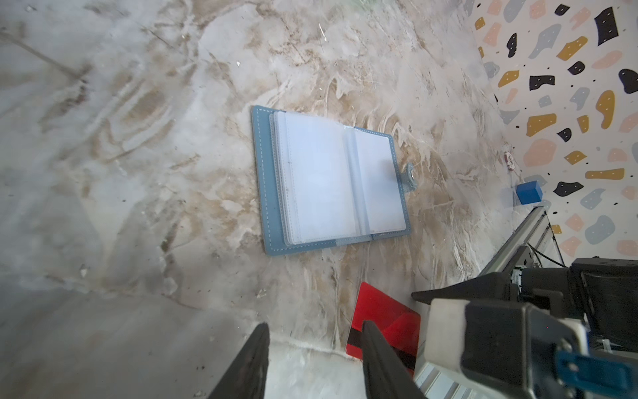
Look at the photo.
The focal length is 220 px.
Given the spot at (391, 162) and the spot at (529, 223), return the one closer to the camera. The spot at (391, 162)
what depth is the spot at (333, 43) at Approx. 9.1in
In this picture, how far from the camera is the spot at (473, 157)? Approx. 14.6in
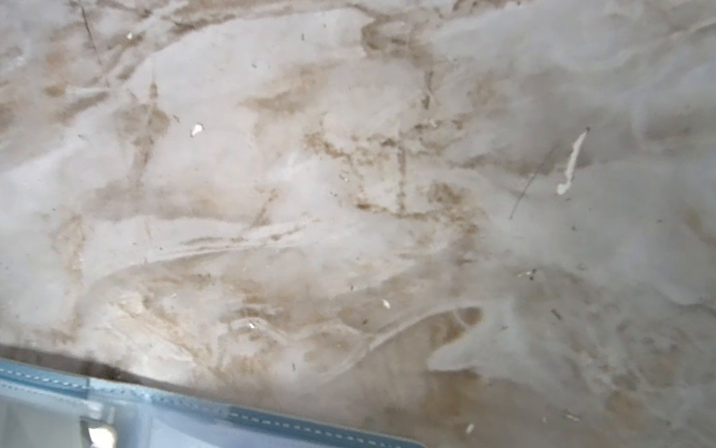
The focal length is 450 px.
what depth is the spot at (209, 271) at Approx. 5.1in
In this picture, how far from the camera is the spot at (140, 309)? Approx. 4.9in
